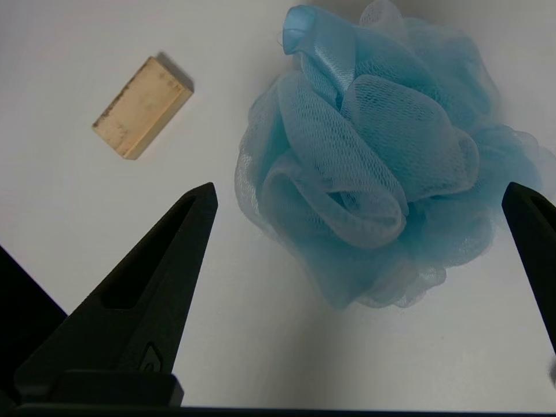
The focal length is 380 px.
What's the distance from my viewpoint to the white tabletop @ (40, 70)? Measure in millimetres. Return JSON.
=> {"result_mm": 251}
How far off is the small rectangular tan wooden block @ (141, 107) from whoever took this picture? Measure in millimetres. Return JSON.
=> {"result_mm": 236}
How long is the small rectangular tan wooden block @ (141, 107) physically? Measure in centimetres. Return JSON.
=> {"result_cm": 6.8}
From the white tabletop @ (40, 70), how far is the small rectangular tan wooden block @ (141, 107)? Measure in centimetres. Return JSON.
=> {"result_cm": 8.3}
